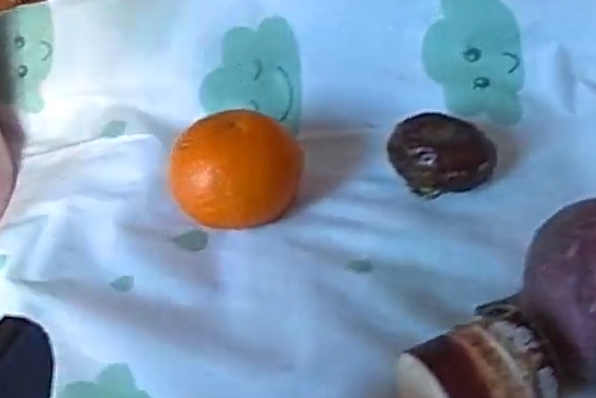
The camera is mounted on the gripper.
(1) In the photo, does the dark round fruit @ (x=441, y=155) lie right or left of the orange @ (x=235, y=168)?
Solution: Right.
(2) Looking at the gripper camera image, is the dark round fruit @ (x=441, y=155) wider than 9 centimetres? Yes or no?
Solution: No.
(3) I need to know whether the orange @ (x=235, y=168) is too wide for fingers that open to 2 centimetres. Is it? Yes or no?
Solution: Yes.
